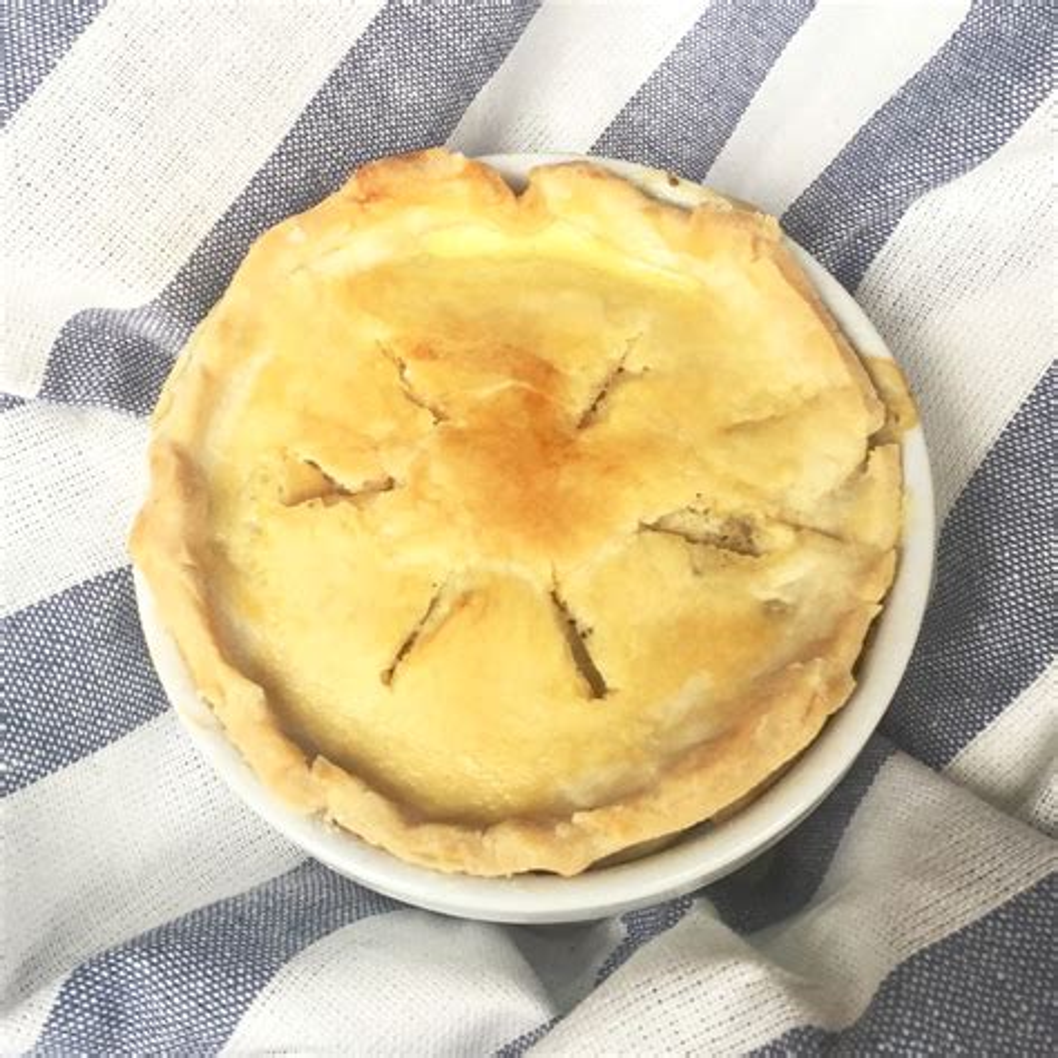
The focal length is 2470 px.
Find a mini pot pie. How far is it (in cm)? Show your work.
Pixel: (521, 512)
Edge pixels: (146, 505), (896, 525)
Apparent size = sqrt((896 - 146)**2 + (525 - 505)**2) = 750 px
Real size ~ 11.4 cm
Depth = focal length * real size / apparent size = 2470 * 11.4 / 750 = 37.5 cm
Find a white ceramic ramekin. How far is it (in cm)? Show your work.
Pixel: (693, 844)
Edge pixels: (358, 878), (927, 503)
Apparent size = sqrt((927 - 358)**2 + (878 - 503)**2) = 681 px
Real size ~ 10.0 cm
Depth = focal length * real size / apparent size = 2470 * 10.0 / 681 = 36.3 cm
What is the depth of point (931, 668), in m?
0.396
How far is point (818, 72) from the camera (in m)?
0.435
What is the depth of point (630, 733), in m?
0.363
